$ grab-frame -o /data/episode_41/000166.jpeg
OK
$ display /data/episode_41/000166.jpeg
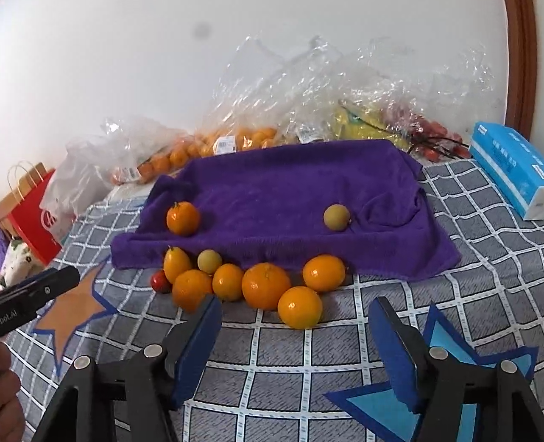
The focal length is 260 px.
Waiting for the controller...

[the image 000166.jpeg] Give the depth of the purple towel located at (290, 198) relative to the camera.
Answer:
13.2in
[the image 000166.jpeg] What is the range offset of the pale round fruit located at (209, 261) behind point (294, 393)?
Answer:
3.6in
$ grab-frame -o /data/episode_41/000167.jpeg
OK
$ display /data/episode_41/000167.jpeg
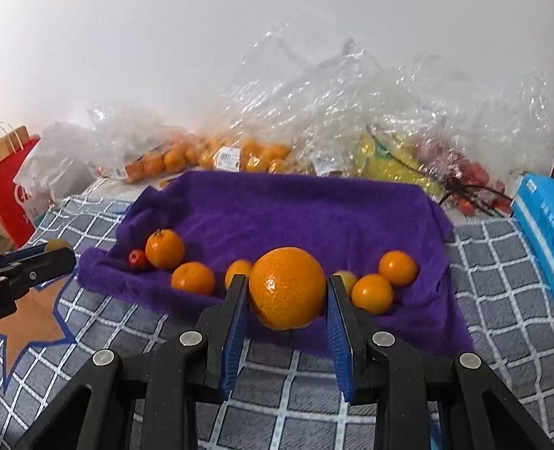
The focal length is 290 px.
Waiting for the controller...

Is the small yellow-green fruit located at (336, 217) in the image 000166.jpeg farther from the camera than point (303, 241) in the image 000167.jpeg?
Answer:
No
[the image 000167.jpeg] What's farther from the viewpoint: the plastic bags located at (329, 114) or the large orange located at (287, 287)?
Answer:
The plastic bags
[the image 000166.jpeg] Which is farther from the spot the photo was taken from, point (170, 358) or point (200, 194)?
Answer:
Point (200, 194)
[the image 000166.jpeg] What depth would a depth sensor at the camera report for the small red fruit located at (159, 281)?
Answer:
10.0in
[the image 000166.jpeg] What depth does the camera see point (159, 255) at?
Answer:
11.0in
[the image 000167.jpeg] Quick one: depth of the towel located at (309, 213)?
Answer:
14.1in
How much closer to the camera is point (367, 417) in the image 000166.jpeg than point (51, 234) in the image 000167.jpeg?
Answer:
9.7in
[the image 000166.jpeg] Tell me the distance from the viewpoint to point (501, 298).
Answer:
5.8in
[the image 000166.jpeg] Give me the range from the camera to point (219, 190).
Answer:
15.5in
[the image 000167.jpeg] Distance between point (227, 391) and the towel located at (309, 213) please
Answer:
11.8in
